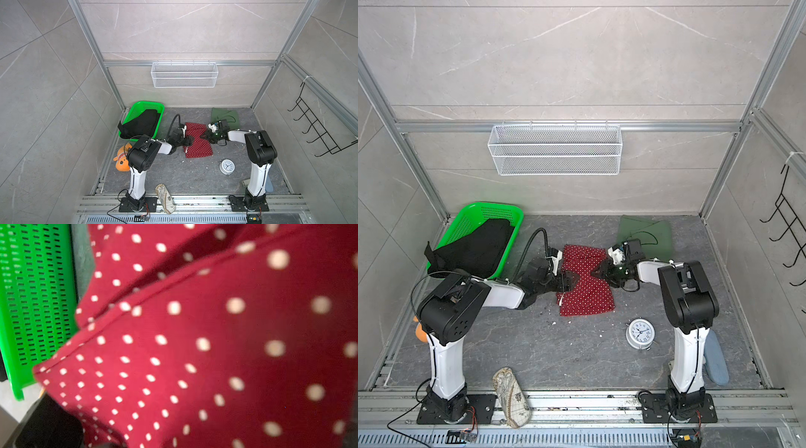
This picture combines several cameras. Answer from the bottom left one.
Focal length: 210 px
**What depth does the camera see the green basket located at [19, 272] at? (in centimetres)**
About 31.9 cm

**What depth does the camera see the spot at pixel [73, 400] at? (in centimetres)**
About 14.3 cm

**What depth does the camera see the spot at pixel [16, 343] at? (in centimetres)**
About 32.8 cm

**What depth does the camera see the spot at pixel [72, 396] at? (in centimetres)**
About 14.1 cm

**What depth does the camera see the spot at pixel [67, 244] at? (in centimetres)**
About 35.4 cm

